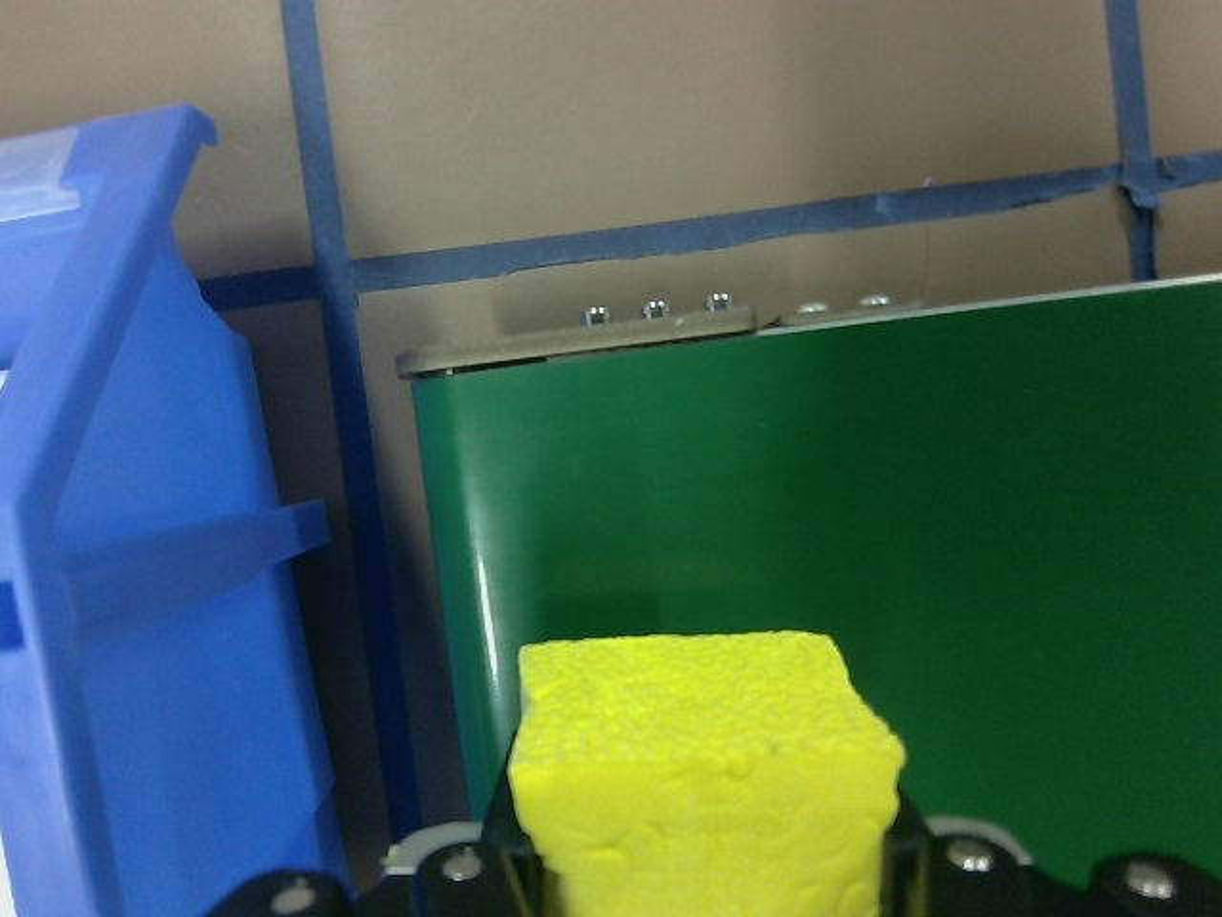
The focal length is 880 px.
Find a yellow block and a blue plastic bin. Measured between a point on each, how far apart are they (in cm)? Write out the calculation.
Yellow block: pixel (697, 774), depth ~ 12.6 cm
Blue plastic bin: pixel (167, 772), depth ~ 16.5 cm
Offset in the image plane ~ 9.7 cm
Depth offset = 16.5 - 12.6 = 3.9 cm
Straight-line distance = sqrt(offset in the image plane**2 + depth offset**2) = sqrt(9.7**2 + 3.9**2) = 10.5 cm
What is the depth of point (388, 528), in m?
0.27
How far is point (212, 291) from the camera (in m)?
0.26
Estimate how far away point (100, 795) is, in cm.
13.5
